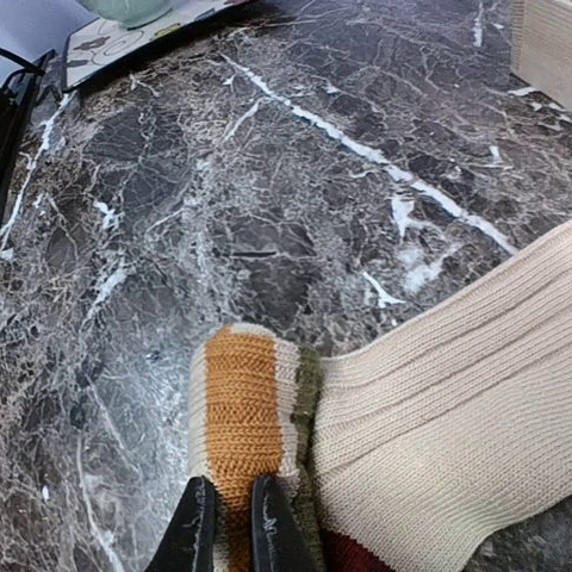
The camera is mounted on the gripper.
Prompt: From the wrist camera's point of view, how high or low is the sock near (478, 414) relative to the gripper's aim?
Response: Up by 0.8 inches.

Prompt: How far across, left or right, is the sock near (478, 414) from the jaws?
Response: Right by 2.5 inches.

